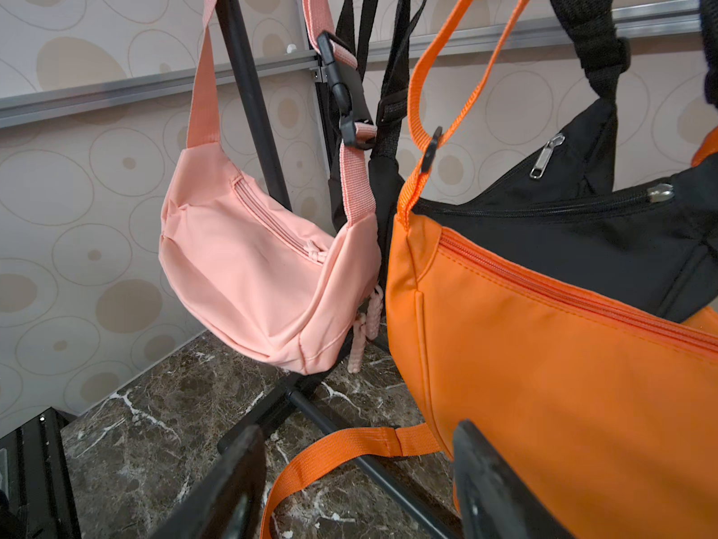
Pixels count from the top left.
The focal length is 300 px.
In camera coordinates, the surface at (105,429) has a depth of 19 in.
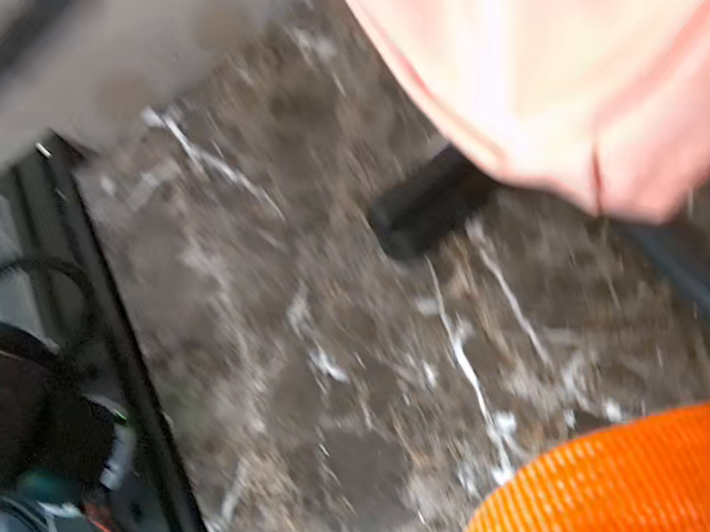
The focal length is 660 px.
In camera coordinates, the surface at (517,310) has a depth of 15 in.
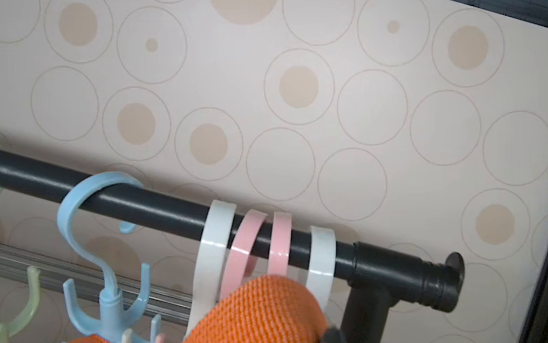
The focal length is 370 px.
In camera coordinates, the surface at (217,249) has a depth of 8 in.
